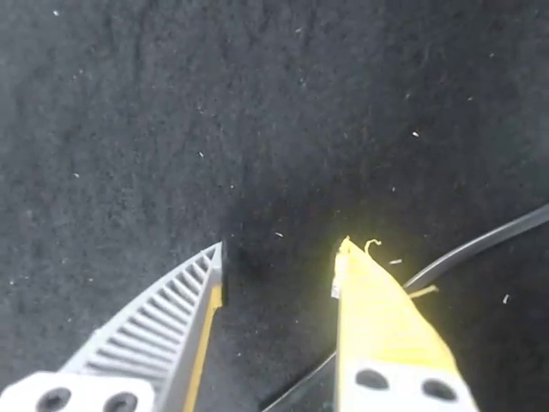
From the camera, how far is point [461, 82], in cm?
11.8 centimeters
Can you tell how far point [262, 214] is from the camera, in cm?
12.5 centimeters
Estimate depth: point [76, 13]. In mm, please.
119 millimeters
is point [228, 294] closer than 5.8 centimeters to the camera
nope
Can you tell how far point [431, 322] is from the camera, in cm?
12.7 centimeters
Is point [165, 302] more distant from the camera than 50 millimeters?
yep
